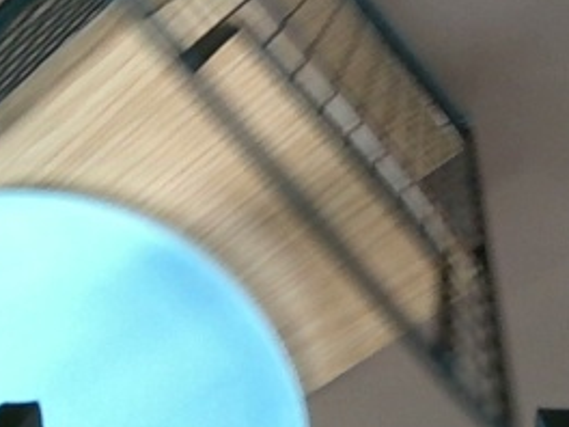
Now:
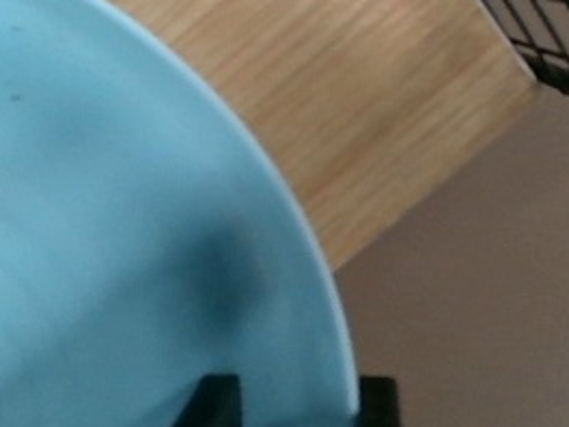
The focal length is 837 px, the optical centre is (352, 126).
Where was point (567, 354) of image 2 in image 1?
out of view
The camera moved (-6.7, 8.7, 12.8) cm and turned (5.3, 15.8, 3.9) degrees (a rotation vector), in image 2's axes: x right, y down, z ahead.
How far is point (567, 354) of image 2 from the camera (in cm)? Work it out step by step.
In image 1: out of view, so can't triangulate
Depth by eye ≈ 36.5 cm
